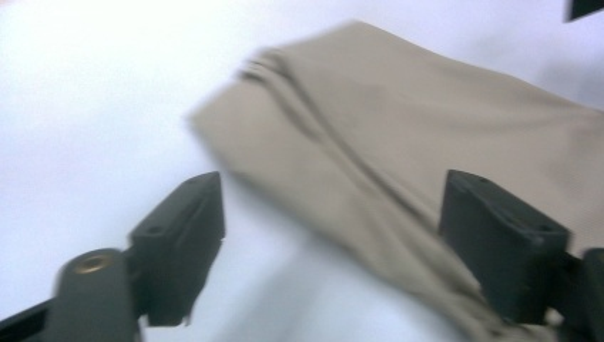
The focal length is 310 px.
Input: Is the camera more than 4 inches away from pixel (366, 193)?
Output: yep
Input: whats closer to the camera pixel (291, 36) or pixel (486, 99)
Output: pixel (486, 99)
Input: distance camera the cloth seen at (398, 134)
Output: 8.2 inches
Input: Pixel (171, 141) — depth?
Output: 7.8 inches
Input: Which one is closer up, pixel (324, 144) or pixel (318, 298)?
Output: pixel (318, 298)
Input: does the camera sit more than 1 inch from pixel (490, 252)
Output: yep
